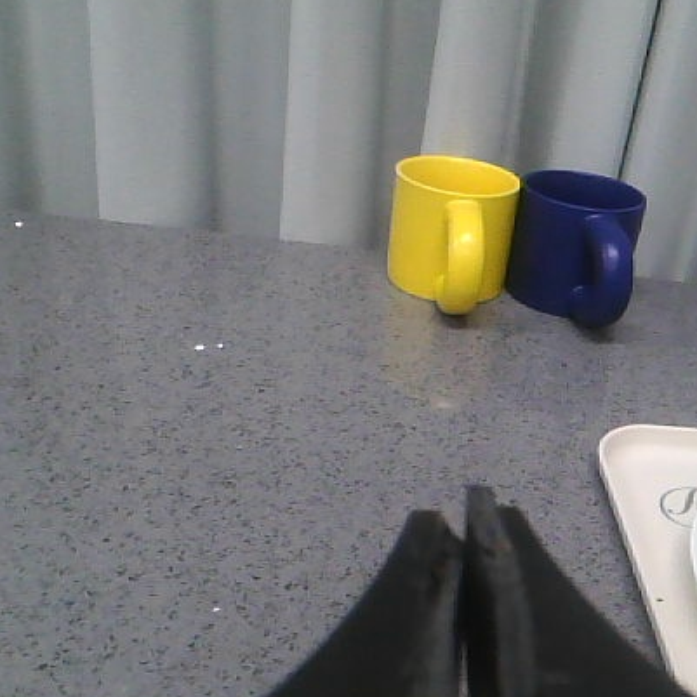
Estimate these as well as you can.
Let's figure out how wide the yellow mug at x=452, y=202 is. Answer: 0.083 metres
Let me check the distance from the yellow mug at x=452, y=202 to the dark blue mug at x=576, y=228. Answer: 0.084 metres
